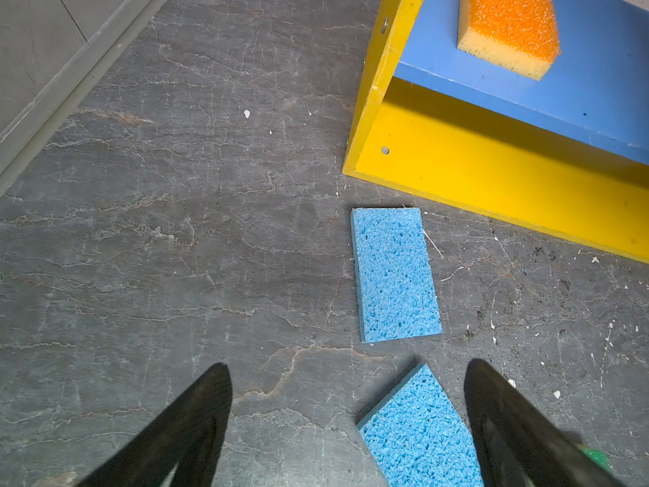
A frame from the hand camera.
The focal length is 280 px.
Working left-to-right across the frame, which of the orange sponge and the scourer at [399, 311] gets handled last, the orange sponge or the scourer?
the orange sponge
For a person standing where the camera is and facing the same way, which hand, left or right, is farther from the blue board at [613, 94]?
left
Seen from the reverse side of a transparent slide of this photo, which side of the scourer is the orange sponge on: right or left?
left
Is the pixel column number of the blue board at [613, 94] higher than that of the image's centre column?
yes
